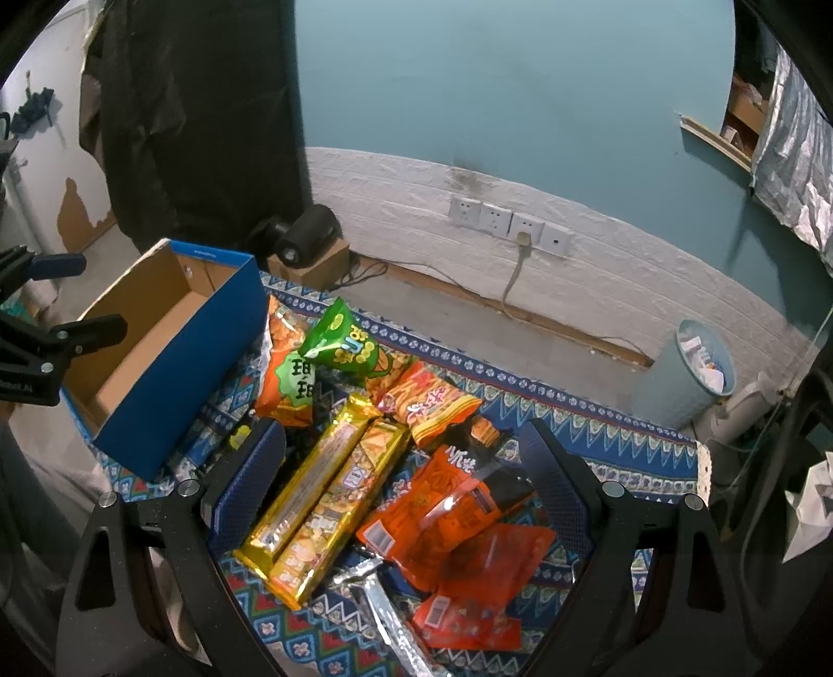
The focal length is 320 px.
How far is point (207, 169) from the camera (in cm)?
64.9
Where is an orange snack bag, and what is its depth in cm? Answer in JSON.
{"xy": [426, 403], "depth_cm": 31.1}
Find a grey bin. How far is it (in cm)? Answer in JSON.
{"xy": [669, 396], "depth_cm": 65.0}
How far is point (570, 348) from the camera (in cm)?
92.2
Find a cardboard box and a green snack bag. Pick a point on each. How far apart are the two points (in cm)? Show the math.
Cardboard box: pixel (203, 323), depth ≈ 31.8 cm
Green snack bag: pixel (337, 341), depth ≈ 32.8 cm
Difference in the image plane ≈ 16.3 cm
Depth difference = 32.8 − 31.8 = 1.0 cm
Total distance = √(difference in the image plane² + depth difference²) = √(16.3² + 1.0²) = 16.3 cm
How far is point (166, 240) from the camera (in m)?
0.424
